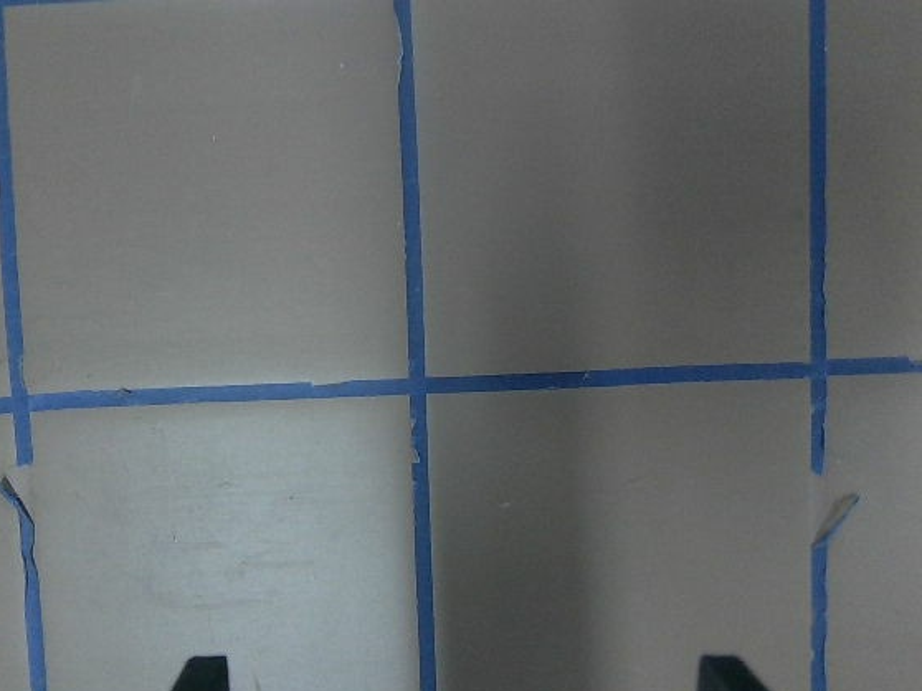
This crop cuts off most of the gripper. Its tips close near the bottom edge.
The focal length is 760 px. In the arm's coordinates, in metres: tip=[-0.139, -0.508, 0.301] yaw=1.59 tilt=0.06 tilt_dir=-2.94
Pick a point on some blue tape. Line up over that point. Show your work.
Blue tape: at (27, 529)
Going straight down, the gripper lands at: (424, 469)
Gap right in the picture: about -0.242 m
Gap up in the picture: about -0.036 m
Picture right, in the arm's axes = (cos(yaw), sin(yaw)) = (cos(1.59), sin(1.59)) = (-0.019, 1.000)
Picture up, in the arm's axes = (-sin(yaw), cos(yaw)) = (-1.000, -0.019)
Move = gap right * picture right + gap up * picture up = -0.242 * (-0.019, 1.000) + (-0.036) * (-1.000, -0.019) = (0.041, -0.241) m
New position = tip + move = (-0.139, -0.508) + (0.041, -0.241) = (-0.098, -0.749) m
Distance to move = sqrt(0.041^2 + (-0.241)^2) = 0.244 m
Already lined up (within 0.02 m)? 0.244 >= 0.02, so no
